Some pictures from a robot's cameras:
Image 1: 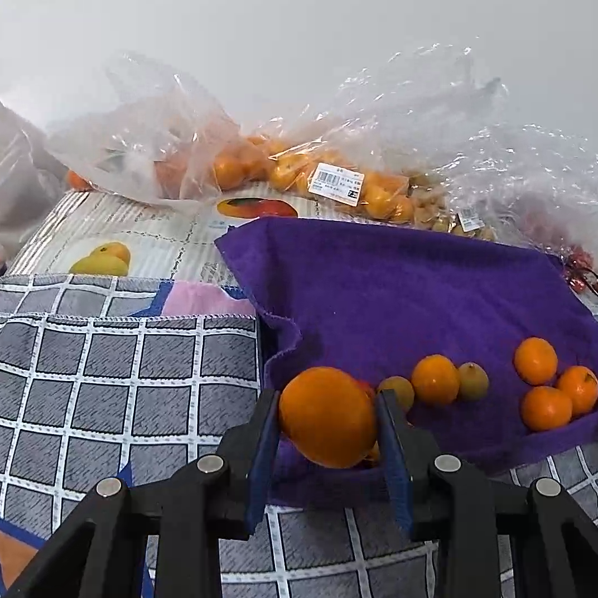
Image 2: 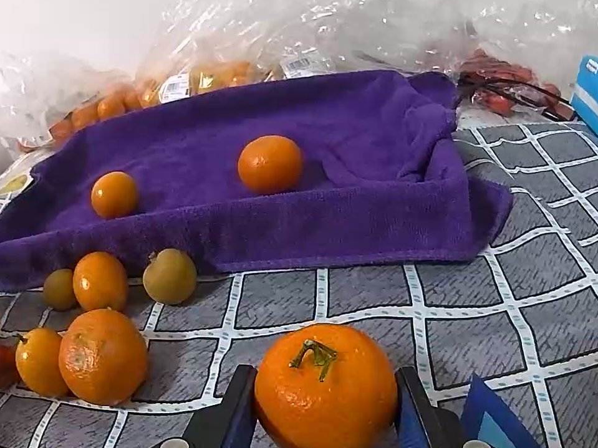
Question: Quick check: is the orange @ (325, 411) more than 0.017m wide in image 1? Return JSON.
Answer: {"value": true}

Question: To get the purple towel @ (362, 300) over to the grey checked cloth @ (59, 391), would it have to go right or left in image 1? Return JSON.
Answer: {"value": "left"}

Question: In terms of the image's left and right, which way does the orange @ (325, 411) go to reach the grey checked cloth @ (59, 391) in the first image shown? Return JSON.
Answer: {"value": "left"}

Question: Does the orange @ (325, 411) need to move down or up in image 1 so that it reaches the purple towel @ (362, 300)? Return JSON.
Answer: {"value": "up"}

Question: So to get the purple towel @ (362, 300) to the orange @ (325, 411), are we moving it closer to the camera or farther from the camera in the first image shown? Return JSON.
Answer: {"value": "closer"}

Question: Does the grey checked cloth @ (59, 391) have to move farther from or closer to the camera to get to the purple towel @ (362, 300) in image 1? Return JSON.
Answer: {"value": "farther"}

